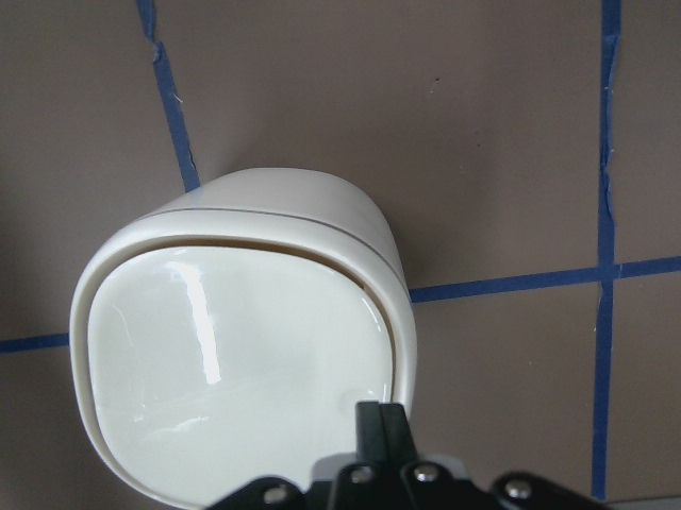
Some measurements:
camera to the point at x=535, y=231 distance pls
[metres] 0.30 metres
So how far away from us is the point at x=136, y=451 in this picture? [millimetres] 193 millimetres
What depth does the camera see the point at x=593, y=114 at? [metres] 0.27 metres
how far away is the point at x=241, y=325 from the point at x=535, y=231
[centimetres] 20 centimetres
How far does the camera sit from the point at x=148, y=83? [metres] 0.27 metres
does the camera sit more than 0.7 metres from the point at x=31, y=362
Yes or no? No
